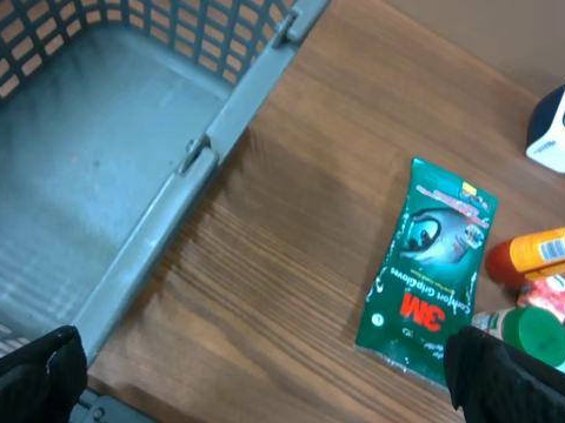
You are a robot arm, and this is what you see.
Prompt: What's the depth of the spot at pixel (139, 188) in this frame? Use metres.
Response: 0.42 metres

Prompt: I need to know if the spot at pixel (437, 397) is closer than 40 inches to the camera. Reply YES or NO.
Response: YES

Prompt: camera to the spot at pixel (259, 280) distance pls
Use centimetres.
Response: 45 centimetres

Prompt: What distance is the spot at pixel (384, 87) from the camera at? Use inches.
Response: 24 inches

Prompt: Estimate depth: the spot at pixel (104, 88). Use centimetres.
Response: 45 centimetres

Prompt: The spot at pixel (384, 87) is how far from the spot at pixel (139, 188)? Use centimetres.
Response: 41 centimetres

